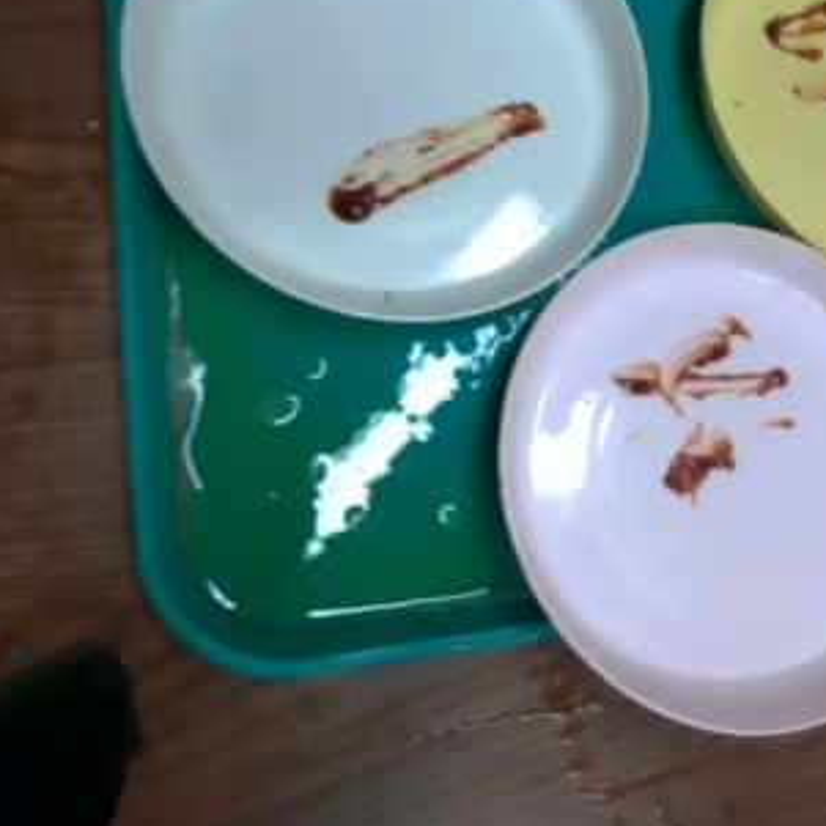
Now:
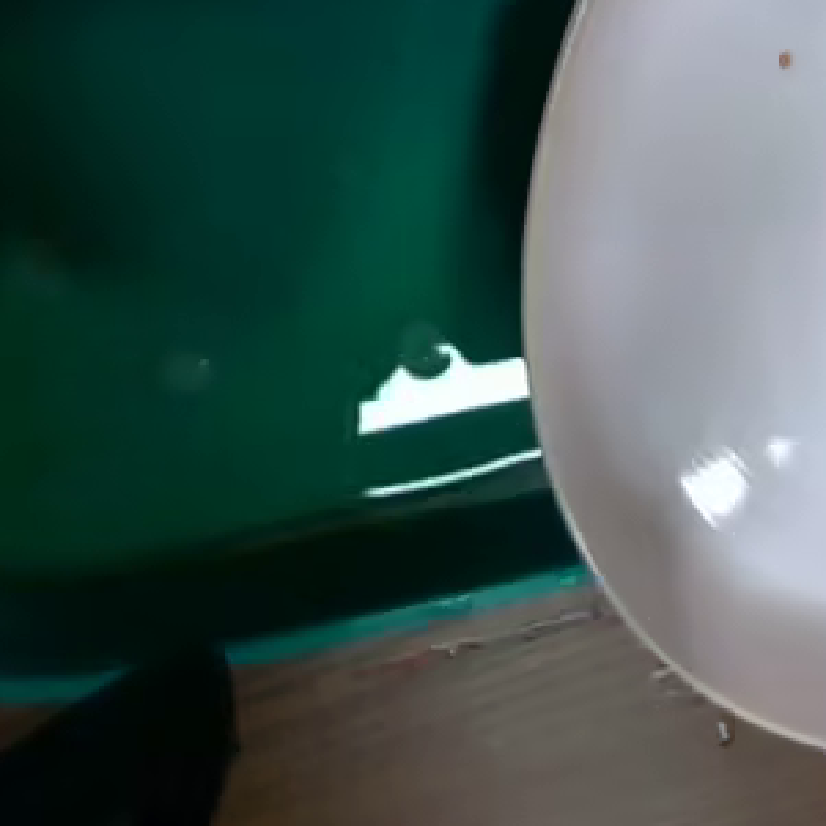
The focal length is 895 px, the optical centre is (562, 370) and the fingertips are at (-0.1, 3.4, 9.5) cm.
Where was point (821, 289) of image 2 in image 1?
[615, 494]
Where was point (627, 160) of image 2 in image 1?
[535, 427]
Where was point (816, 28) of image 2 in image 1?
[598, 389]
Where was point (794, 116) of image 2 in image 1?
[594, 419]
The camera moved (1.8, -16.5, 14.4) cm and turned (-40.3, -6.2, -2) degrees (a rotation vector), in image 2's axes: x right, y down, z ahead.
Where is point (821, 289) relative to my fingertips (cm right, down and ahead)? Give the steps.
In image 1: (615, 494)
Lens distortion: small
Without the rotation = (615, 494) rotated by (40.3, 6.2, 2) degrees = (743, -198)
Parallax in y = -198 - 289 = -487 px
Pixels from centre = -198 - 370 = -568 px
Depth = (focal length × move down - pixels from centre × move ahead) / parallax = (895 × (-16.5) - (-568) × 14.4) / (-487) = (-14767.5 - (-8179.2)) / (-487) = -6588.3 / (-487) = 13.5 cm
Right of the camera = (x - centre x) × depth / focal length = (821 - 562) × 13.5 / 895 = 3.9 cm
Down from the camera = (y - centre y) × depth / focal length = (289 - 370) × 13.5 / 895 = -1.2 cm
From the fingertips = (right, down, depth) - fingertips = (3.9, -1.2, 13.5) - (-0.1, 3.4, 9.5) = (4.0, -4.6, 4.0) cm
Between the fingers? no
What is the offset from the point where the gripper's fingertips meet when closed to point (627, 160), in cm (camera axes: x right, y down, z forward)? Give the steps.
In image 1: (535, 427)
Lens distortion: small
Without the rotation = (535, 427) rotated by (40.3, 6.2, 2) degrees = (653, -297)
Parallax in y = -297 - 160 = -457 px
Pixels from centre = -297 - 370 = -667 px
Depth = (focal length × move down - pixels from centre × move ahead) / parallax = (895 × (-16.5) - (-667) × 14.4) / (-457) = (-14767.5 - (-9604.8)) / (-457) = -5162.7 / (-457) = 11.3 cm
Right of the camera = (x - centre x) × depth / focal length = (627 - 562) × 11.3 / 895 = 0.8 cm
Down from the camera = (y - centre y) × depth / focal length = (160 - 370) × 11.3 / 895 = -2.7 cm
From the fingertips = (right, down, depth) - fingertips = (0.8, -2.7, 11.3) - (-0.1, 3.4, 9.5) = (0.9, -6.1, 1.8) cm
Between the fingers? no
